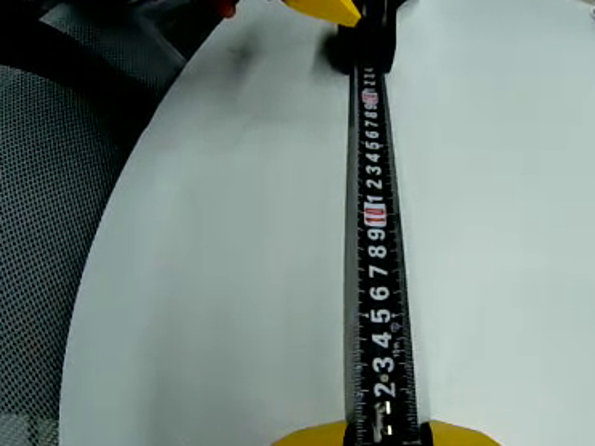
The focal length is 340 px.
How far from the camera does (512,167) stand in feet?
0.553

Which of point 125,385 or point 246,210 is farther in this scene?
point 246,210

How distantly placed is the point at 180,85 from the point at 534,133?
0.316 metres

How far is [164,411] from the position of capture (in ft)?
0.456

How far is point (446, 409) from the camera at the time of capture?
0.367 feet

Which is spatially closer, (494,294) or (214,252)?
(494,294)

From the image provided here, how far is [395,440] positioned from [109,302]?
0.174m

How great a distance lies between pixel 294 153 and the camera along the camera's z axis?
212mm

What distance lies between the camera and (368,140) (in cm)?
18.6

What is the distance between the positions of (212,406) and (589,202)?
0.756ft

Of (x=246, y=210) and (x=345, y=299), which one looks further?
(x=246, y=210)

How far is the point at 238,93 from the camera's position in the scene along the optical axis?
273mm

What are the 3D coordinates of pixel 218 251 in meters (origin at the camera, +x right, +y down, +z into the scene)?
(-0.043, 0.014, 0.183)

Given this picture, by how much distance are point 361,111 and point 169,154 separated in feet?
0.477

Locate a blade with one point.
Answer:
(380,312)

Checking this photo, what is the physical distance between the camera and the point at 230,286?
0.552 ft

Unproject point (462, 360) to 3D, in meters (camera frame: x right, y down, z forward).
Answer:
(0.067, 0.058, 0.121)

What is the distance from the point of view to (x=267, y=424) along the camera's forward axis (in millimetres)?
127
